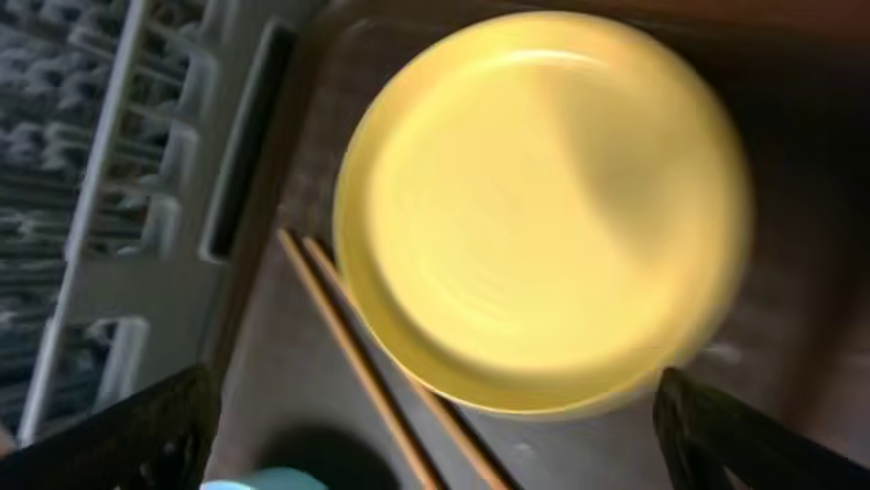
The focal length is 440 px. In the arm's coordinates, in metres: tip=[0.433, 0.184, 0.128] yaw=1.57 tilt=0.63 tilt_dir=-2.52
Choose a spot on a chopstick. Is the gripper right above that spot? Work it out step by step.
Chopstick: pixel (412, 449)
Where the gripper would land: (537, 334)
Gap right in the image ≈ -0.067 m
Gap up in the image ≈ -0.066 m
Image right, in the arm's axes = (cos(yaw), sin(yaw)) = (cos(1.57), sin(1.57)) = (0.001, 1.000)
Image up, in the arm's axes = (-sin(yaw), cos(yaw)) = (-1.000, 0.001)
Move = gap right × image right + gap up × image up = -0.067 × (0.001, 1.000) + (-0.066) × (-1.000, 0.001) = (0.066, -0.067) m
New position = tip + move = (0.433, 0.184) + (0.066, -0.067) = (0.499, 0.117) m
Distance to move = √(0.066² + (-0.067)²) = 0.094 m
Lined up (within 0.02 m)? 0.094 ≥ 0.02, so no
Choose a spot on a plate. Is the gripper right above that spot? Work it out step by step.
Plate: pixel (541, 196)
Where the gripper would land: (537, 334)
Gap right in the image ≈ 0.003 m
Gap up in the image ≈ 0.066 m
Image right, in the arm's axes = (cos(yaw), sin(yaw)) = (cos(1.57), sin(1.57)) = (0.001, 1.000)
Image up, in the arm's axes = (-sin(yaw), cos(yaw)) = (-1.000, 0.001)
Move = gap right × image right + gap up × image up = 0.003 × (0.001, 1.000) + 0.066 × (-1.000, 0.001) = (-0.066, 0.003) m
New position = tip + move = (0.433, 0.184) + (-0.066, 0.003) = (0.367, 0.187) m
Distance to move = √((-0.066)² + 0.003²) = 0.066 m
Lined up (within 0.02 m)? 0.066 ≥ 0.02, so no
